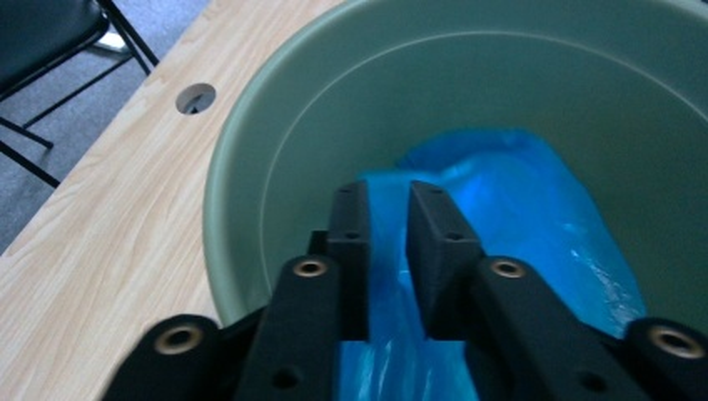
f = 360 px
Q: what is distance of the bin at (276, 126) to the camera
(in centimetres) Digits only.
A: 16.3
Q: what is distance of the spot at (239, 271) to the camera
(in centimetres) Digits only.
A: 11.8
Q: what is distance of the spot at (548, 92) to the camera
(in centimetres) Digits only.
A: 19.9
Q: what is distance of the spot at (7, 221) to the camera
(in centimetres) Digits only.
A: 112.7
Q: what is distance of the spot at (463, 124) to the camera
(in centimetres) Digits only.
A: 22.2
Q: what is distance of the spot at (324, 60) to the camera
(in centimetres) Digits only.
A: 17.4
